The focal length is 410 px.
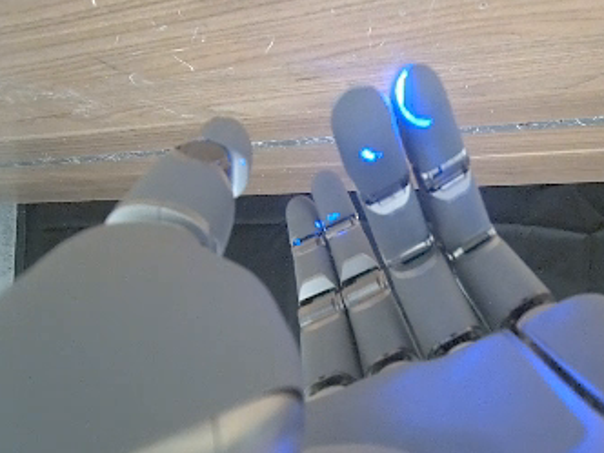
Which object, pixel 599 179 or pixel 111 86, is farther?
pixel 599 179

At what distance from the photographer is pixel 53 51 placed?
328 mm

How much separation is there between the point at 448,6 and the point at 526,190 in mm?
460

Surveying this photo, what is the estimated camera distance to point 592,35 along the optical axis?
0.751 feet

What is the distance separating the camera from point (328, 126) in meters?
0.416

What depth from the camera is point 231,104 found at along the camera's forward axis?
388mm

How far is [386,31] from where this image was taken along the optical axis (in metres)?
0.254

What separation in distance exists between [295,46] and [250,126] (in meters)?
0.159

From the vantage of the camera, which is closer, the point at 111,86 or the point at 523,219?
the point at 111,86

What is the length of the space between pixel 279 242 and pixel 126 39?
0.487 m

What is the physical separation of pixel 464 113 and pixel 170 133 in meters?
0.306

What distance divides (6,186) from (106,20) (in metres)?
0.658

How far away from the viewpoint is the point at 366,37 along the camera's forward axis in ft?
0.860

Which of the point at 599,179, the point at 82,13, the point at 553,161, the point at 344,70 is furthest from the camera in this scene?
the point at 599,179

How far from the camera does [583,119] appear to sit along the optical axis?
34.3 cm

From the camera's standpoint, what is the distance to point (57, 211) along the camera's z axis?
39.28 inches

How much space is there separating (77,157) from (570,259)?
701 millimetres

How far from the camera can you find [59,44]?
316 millimetres

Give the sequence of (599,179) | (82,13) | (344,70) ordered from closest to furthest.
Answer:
(82,13), (344,70), (599,179)

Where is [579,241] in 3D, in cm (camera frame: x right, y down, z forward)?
(42.2, 1.8, 55.1)

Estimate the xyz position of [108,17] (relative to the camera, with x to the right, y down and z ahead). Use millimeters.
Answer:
(-107, -110, 276)

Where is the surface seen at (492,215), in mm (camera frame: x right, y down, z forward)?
(304, -17, 607)
